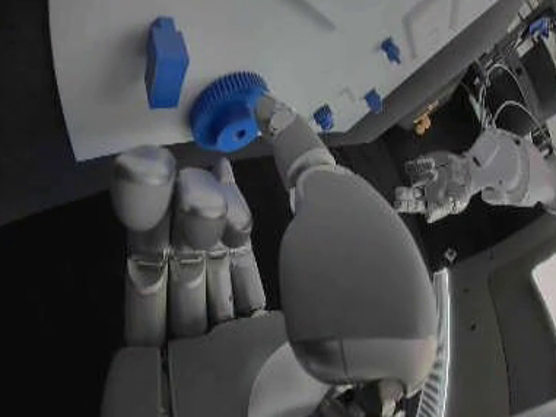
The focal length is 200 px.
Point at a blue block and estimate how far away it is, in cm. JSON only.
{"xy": [167, 60], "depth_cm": 5.6}
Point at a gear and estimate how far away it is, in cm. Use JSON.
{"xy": [229, 112], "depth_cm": 11.7}
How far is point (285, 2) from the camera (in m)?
0.082
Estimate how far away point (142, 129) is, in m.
0.110
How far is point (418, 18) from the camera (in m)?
0.113
